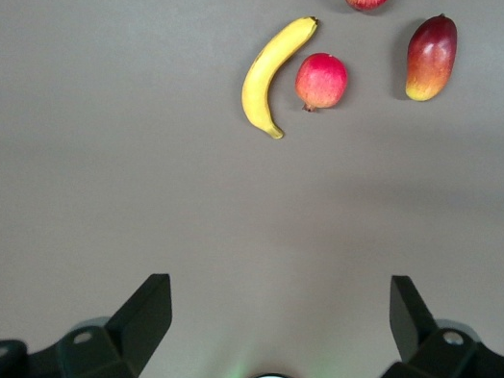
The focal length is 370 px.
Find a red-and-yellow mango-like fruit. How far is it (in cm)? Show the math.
Location: (432, 48)
Edges: (429, 98), (434, 16)
Span in pixels = √((434 - 429)² + (98 - 16)²) = 82 px
Actual span ≈ 11.4 cm
Distance = focal length · actual span / span in pixels = 370 · 11.4 / 82 = 51.4 cm
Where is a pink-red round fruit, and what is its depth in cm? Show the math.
Location: (321, 82)
Edges: (321, 53), (321, 108)
Span in pixels = 108 - 53 = 55 px
Actual span ≈ 7.7 cm
Distance = focal length · actual span / span in pixels = 370 · 7.7 / 55 = 51.8 cm
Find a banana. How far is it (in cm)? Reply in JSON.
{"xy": [299, 30], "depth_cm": 54.1}
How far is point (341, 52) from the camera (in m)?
0.577
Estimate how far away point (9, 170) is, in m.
0.641
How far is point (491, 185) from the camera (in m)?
0.613
